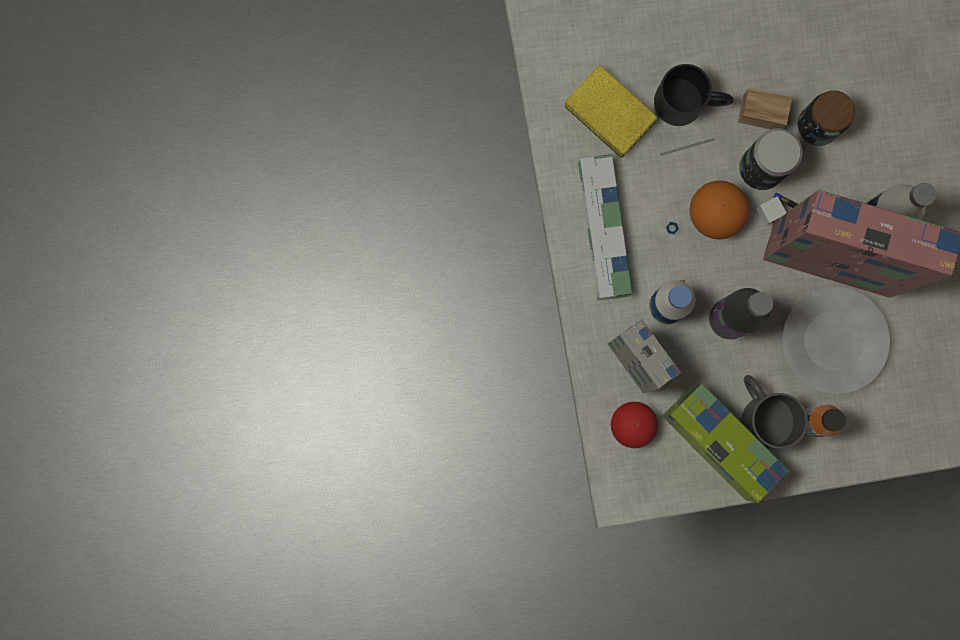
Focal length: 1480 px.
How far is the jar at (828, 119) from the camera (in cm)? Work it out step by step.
Real size ≈ 6.0 cm
Opposite edges: (811, 102), (841, 133)
Size in the image = √((841 − 811)² + (133 − 102)²) = 43 px
Depth = focal length × real size ÷ size in the image = 1480 × 6.0 ÷ 43 = 206.5 cm
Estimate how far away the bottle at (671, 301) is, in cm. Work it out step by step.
Real size ≈ 5.2 cm
Opposite edges: (660, 287), (683, 317)
Size in the image = √((683 − 660)² + (317 − 287)²) = 38 px
Depth = focal length × real size ÷ size in the image = 1480 × 5.2 ÷ 38 = 202.5 cm
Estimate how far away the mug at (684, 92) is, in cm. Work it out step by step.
Real size ≈ 8.6 cm
Opposite edges: (655, 107), (710, 81)
Size in the image = √((710 − 655)² + (107 − 81)²) = 61 px
Depth = focal length × real size ÷ size in the image = 1480 × 8.6 ÷ 61 = 208.7 cm
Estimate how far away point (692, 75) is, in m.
2.12
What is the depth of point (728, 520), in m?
2.84
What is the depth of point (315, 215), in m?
2.88
